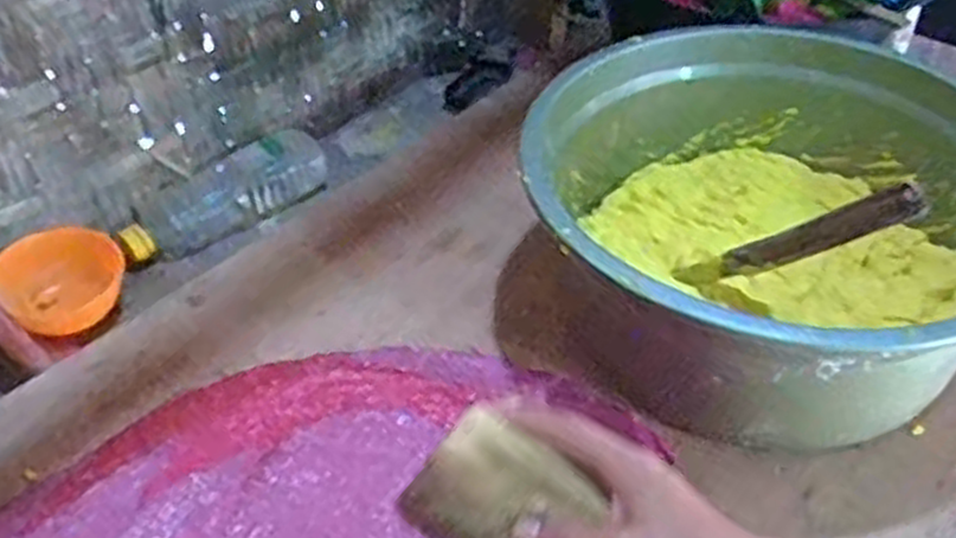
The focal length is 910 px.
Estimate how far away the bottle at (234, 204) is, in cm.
97.6
